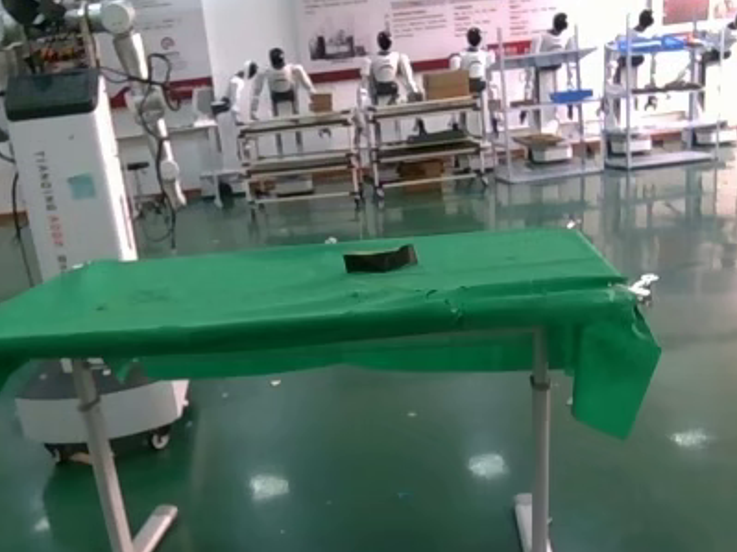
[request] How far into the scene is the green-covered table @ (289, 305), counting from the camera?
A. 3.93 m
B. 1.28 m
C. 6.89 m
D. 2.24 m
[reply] B
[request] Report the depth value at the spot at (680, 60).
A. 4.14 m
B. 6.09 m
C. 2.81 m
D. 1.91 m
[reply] B
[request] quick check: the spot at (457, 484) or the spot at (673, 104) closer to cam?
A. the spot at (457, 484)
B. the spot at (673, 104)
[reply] A
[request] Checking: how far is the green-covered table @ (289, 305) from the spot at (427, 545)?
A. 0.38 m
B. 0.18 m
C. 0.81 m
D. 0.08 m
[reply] C
